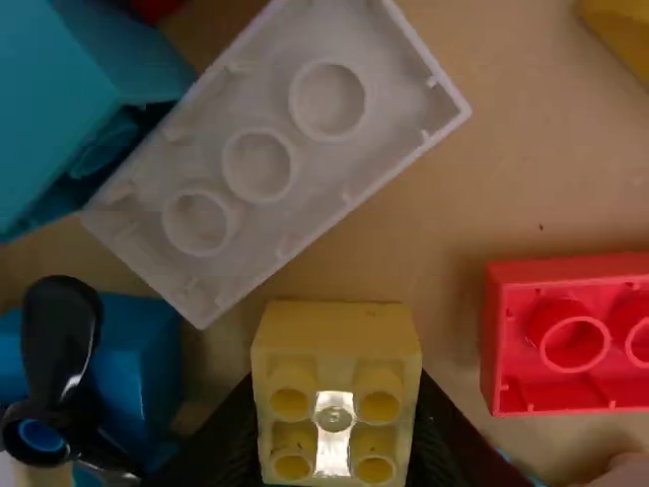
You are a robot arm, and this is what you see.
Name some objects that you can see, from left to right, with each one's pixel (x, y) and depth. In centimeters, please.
black plastic part: [63, 316], 6.9 cm
blue toy brick: [70, 68], 4.9 cm
black plastic part: [94, 450], 7.8 cm
blue toy brick: [136, 369], 7.9 cm
white toy brick: [316, 106], 6.5 cm
red toy brick: [568, 335], 7.9 cm

